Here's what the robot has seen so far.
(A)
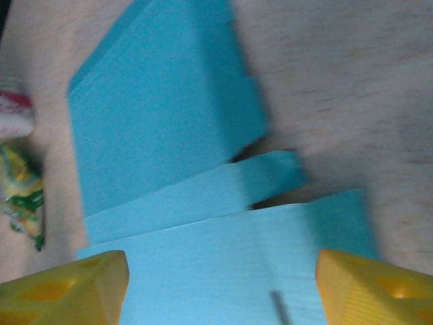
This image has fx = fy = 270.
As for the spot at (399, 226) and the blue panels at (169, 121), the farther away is the blue panels at (169, 121).
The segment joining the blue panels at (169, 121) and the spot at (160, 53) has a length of 49mm.
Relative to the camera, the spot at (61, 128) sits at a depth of 329mm.
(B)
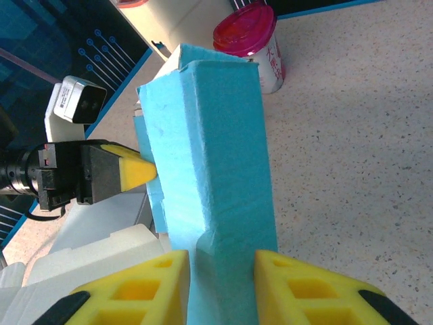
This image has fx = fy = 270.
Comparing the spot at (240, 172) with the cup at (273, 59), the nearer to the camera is the spot at (240, 172).
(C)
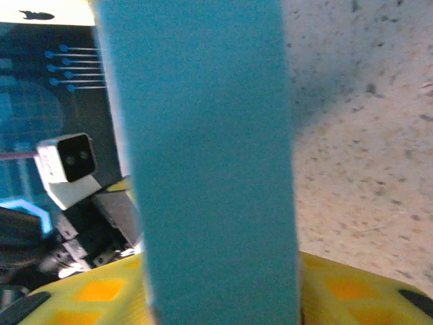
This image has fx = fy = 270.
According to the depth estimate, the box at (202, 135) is 56mm from the camera.
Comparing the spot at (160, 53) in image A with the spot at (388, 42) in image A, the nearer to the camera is the spot at (388, 42) in image A.
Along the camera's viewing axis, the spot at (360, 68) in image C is 98mm out.
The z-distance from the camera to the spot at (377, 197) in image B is 264mm.
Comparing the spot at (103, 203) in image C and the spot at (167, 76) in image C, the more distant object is the spot at (103, 203) in image C.
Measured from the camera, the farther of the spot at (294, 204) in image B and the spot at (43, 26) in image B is the spot at (43, 26) in image B.
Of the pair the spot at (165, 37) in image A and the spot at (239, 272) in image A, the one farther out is the spot at (165, 37) in image A.
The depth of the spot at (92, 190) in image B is 263mm.
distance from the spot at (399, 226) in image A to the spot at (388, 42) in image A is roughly 83mm
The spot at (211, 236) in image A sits 162mm from the camera.
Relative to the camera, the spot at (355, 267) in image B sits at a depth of 243mm.
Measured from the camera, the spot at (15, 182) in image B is 277mm away.
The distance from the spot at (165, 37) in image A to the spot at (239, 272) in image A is 158mm.
